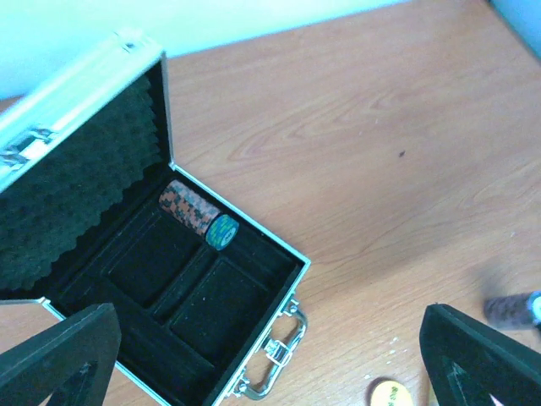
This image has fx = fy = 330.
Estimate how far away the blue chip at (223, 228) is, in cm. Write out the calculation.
Physical span ≈ 3.9 cm
Edge pixels: (212, 246), (231, 217)
Span in pixels = √((231 - 212)² + (246 - 217)²) = 35 px
Depth = focal length · physical span / span in pixels = 330 · 3.9 / 35 = 36.8 cm
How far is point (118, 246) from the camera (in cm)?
37.3
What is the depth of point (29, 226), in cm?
24.8
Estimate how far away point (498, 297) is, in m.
0.425
